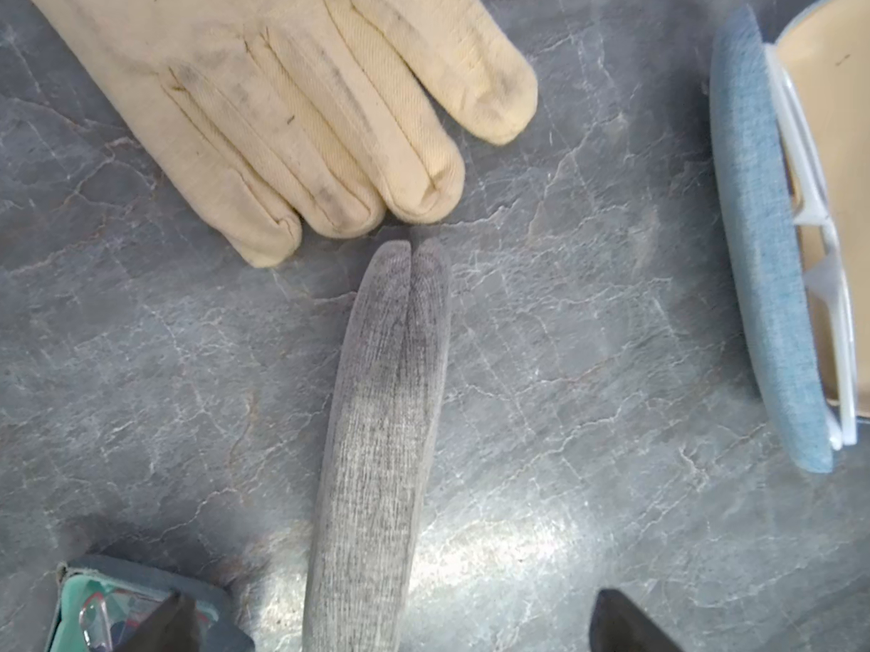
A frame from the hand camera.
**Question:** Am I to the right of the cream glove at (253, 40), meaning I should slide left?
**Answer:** Yep

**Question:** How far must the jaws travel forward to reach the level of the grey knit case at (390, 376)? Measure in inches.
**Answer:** It's 2.4 in.

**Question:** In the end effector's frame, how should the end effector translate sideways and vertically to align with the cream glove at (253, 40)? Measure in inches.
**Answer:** Go 1.8 in to the left and 4.0 in up.

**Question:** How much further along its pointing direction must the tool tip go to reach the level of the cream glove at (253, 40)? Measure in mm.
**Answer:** About 138 mm along the axis.

